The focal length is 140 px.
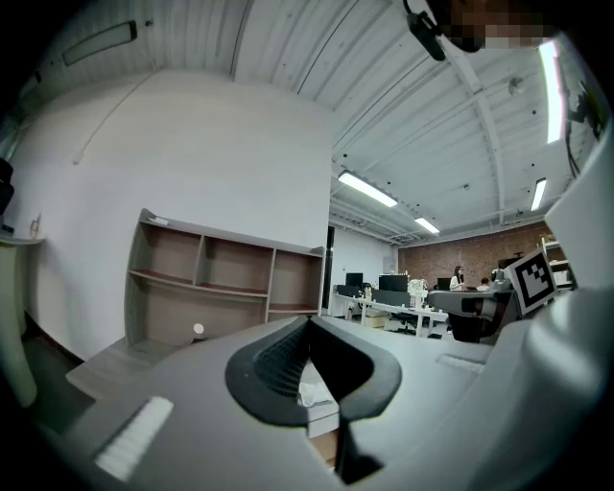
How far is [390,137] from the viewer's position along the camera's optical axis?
1.459 meters

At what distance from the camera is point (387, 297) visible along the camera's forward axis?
2305 mm

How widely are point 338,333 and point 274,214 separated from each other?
2.494ft

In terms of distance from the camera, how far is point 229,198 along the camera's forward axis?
0.684 metres

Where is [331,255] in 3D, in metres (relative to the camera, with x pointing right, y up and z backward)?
(0.737, -0.305, -4.122)

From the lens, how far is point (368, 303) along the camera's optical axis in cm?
261.2

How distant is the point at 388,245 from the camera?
5.099m

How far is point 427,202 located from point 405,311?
2.430 meters

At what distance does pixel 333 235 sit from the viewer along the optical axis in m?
4.236

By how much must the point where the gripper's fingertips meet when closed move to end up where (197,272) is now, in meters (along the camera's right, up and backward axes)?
(-0.430, -0.055, -0.370)

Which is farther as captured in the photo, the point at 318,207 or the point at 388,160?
the point at 388,160

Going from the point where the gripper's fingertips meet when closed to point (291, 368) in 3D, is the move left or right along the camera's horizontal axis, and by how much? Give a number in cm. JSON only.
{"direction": "left", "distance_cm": 1.8}

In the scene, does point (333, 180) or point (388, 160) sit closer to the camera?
point (388, 160)

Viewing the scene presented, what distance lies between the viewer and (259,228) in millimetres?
732

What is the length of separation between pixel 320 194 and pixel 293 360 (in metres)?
0.967

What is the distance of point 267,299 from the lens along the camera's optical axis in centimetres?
57.6

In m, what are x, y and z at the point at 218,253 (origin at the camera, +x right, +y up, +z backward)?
(-0.419, -0.041, -0.630)

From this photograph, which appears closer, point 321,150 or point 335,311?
point 321,150

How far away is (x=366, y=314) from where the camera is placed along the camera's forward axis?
2.757m

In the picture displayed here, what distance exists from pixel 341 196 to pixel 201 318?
301.9 cm

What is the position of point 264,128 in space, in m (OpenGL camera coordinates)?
(-0.293, 0.829, -0.837)

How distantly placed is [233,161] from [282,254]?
0.611 metres

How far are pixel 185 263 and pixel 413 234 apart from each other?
5.590 m

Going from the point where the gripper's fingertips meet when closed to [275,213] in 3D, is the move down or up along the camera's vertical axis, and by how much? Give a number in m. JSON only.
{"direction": "up", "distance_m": 0.230}

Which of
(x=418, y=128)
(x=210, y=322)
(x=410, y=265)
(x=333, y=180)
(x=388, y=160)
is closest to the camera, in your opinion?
(x=210, y=322)

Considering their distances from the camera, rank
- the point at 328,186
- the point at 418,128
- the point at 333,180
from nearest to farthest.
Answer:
the point at 328,186 < the point at 418,128 < the point at 333,180

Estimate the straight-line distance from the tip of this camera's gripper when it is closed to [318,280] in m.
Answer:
0.625
